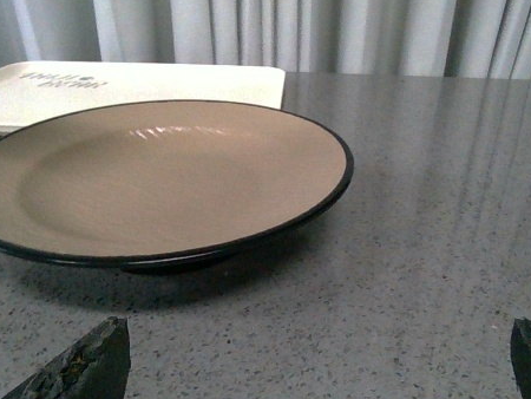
hand lateral shift for the plate seen at column 153, row 174:
0.090 m to the left.
the plate seen at column 153, row 174 forward distance from tips along the tool axis:
0.221 m.
